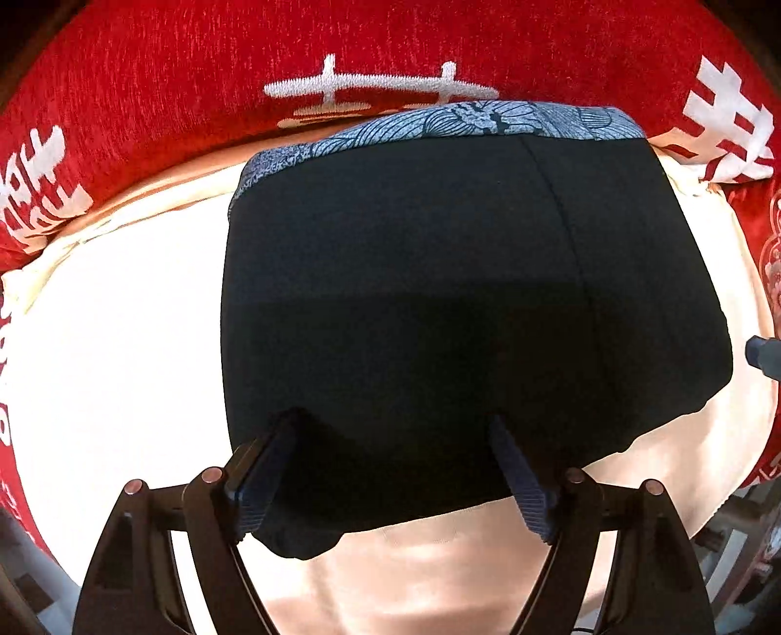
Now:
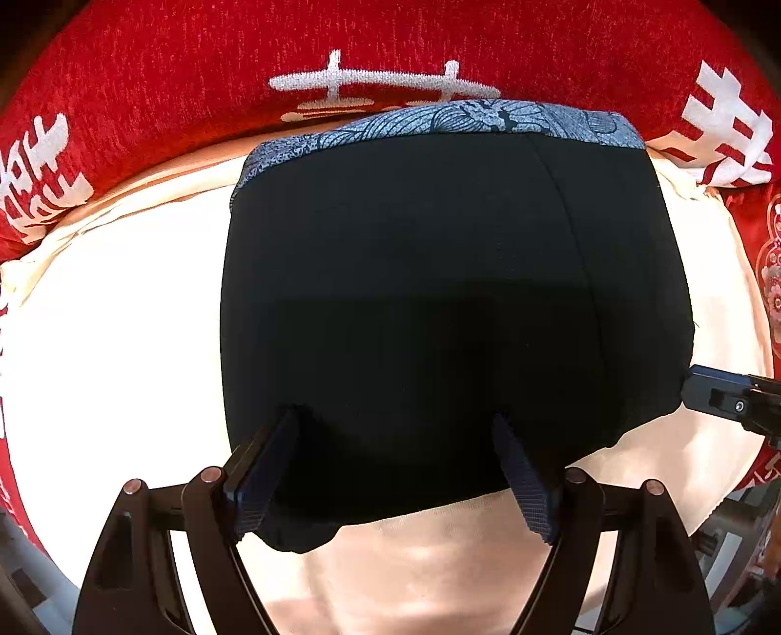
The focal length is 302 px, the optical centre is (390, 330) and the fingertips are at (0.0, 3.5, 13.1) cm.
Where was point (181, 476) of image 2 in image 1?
[182, 477]
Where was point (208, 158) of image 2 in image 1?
[206, 166]
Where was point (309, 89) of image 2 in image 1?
[305, 95]
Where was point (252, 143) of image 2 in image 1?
[249, 151]
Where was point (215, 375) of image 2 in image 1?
[216, 380]
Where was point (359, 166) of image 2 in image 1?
[352, 172]
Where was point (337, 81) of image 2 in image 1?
[332, 86]
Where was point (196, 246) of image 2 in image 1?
[195, 254]
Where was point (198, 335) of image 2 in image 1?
[199, 342]
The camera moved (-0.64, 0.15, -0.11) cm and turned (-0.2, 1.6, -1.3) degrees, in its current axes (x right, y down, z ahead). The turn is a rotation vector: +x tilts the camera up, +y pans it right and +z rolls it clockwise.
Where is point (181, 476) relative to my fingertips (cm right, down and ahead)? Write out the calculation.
Match in image 1: (182, 477)
Lens distortion: too large to triangulate
Estimated depth ≈ 16.6 cm
Right of the camera ≈ -15.8 cm
Down from the camera ≈ 11.0 cm
Offset = (right, down, depth) − fingertips = (-15.8, 11.0, 16.6) − (0.0, 3.5, 13.1) = (-15.8, 7.5, 3.5) cm
Is that point where the fingertips would close? no
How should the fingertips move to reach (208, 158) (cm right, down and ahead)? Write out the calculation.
Match in image 1: (206, 166)
Lens distortion: large, but it has little effect on this depth
Without the rotation = (206, 166) rotated by (0.2, -1.6, 1.3) degrees = (198, 157)
Shift in x = 198 − 208 = -10 px
Pixels from centre = 198 − 390 = -192 px
Depth = (focal length × move right − pixels from centre × move ahead) ÷ shift = (302 × (-0.64) − (-192) × (-0.11)) ÷ (-10) = (-193.28 − 21.12) ÷ (-10) = -214.4 ÷ (-10) = 21.4 cm
Right of the camera ≈ -17.4 cm
Down from the camera ≈ -16.4 cm
Offset = (right, down, depth) − fingertips = (-17.4, -16.4, 21.4) − (0.0, 3.5, 13.1) = (-17.4, -19.9, 8.3) cm
Is that point where the fingertips would close? no
